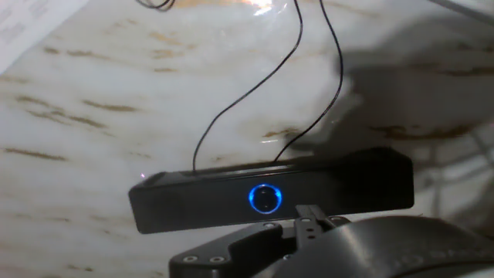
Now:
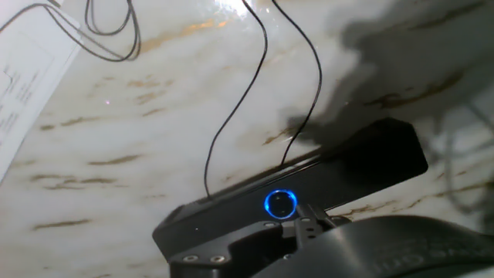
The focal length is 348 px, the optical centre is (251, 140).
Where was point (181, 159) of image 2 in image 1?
[178, 126]
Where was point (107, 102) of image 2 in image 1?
[122, 45]
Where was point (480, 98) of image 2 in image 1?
[478, 156]
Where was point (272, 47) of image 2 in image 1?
[303, 45]
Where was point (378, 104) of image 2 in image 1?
[384, 132]
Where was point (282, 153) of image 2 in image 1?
[278, 150]
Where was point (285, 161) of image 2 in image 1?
[280, 159]
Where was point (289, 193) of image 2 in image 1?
[276, 190]
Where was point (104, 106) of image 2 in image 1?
[118, 49]
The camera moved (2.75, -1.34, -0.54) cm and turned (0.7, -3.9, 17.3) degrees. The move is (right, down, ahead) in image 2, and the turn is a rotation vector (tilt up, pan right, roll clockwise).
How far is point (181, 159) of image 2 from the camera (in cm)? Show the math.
In image 1: (178, 126)
Lens distortion: small
Without the rotation = (178, 126) rotated by (-0.7, 3.9, -17.3) degrees = (202, 149)
Disparity in x = 202 - 181 = 21 px
Pixels from centre = 202 - 251 = -49 px
Depth = (focal length * move right - pixels from centre * move ahead) / disparity = (348 * 2.75 - (-49) * (-0.54)) / 21 = (957 - 26.46) / 21 = 930.54 / 21 = 44.3 cm
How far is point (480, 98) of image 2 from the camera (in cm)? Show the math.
In image 1: (478, 156)
Lens distortion: small
Without the rotation = (478, 156) rotated by (-0.7, 3.9, -17.3) degrees = (508, 86)
Disparity in x = 508 - 480 = 28 px
Pixels from centre = 508 - 251 = 257 px
Depth = (focal length * move right - pixels from centre * move ahead) / disparity = (348 * 2.75 - 257 * (-0.54)) / 28 = (957 - (-138.78)) / 28 = 1095.78 / 28 = 39.1 cm
